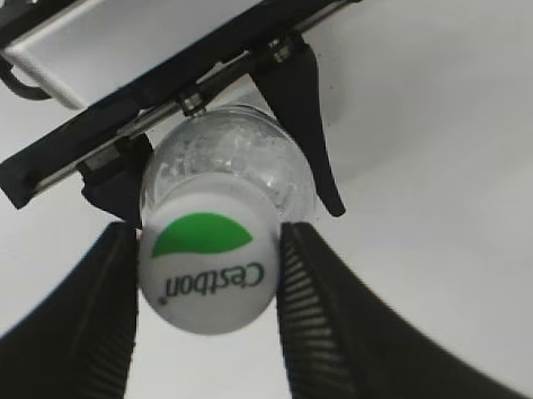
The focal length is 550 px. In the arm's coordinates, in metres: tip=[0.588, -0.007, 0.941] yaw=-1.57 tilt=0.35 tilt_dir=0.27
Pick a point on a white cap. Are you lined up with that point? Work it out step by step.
White cap: at (206, 269)
Where the gripper would land: (210, 265)
Gap right in the image ≈ 0.000 m
Gap up in the image ≈ 0.003 m
Image right, in the arm's axes = (cos(yaw), sin(yaw)) = (cos(-1.57), sin(-1.57)) = (0.001, -1.000)
Image up, in the arm's axes = (-sin(yaw), cos(yaw)) = (1.000, 0.001)
Move = gap right · image right + gap up · image up = 0.000 · (0.001, -1.000) + 0.003 · (1.000, 0.001) = (0.003, 0.000) m
Goal = tip + move = (0.588, -0.007) + (0.003, 0.000) = (0.591, -0.007) m
Length of the move = √(0.003² + 0.000²) = 0.003 m
Lined up (within 0.02 m)? 0.003 < 0.02, so yes
